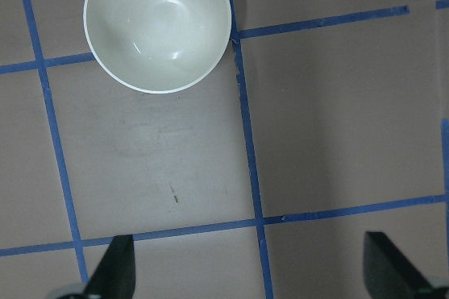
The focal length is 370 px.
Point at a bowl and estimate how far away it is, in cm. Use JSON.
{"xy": [156, 13], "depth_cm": 44.8}
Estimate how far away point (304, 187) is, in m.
0.47
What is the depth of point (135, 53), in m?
0.45
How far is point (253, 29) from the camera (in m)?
0.45
